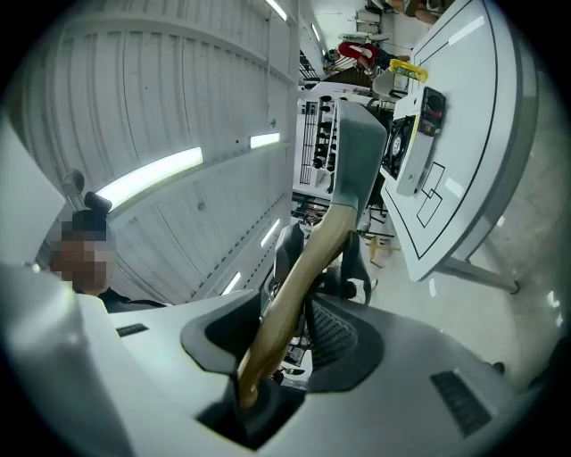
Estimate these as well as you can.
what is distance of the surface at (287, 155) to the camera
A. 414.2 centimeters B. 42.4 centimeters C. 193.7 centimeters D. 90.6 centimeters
A
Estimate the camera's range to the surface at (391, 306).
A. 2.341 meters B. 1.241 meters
B
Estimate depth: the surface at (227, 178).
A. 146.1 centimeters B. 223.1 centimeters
B
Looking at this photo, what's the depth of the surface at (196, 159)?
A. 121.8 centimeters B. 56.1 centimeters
A
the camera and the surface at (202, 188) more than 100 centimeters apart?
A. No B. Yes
B
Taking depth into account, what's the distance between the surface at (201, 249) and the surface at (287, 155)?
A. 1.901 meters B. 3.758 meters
B
